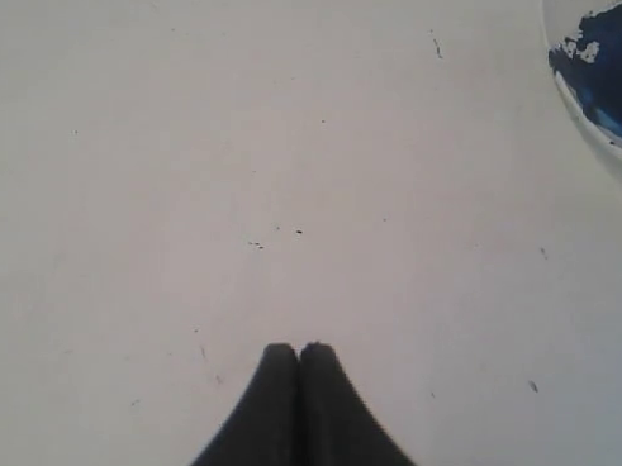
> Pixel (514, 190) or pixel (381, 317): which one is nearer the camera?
pixel (381, 317)
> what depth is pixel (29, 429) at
24.4 cm
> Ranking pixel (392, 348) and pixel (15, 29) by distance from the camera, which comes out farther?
pixel (15, 29)
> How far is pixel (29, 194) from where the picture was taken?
34.8 cm
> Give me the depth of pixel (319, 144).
36.3 cm
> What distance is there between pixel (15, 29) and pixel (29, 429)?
35.8 cm
